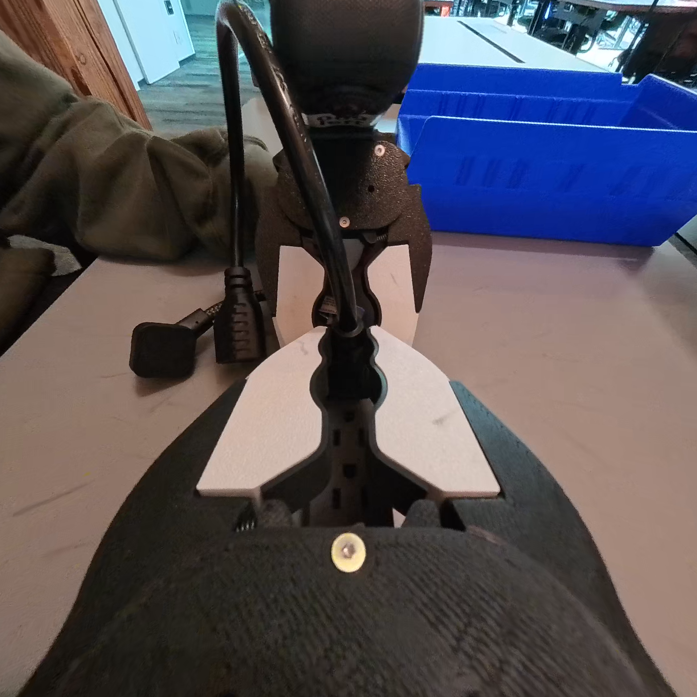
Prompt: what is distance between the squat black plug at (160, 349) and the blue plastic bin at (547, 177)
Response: Just about 33.9 cm.

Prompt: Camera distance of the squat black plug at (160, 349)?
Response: 18.0 cm, roughly.

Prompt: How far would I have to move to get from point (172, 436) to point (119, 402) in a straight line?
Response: 4.7 cm or so.

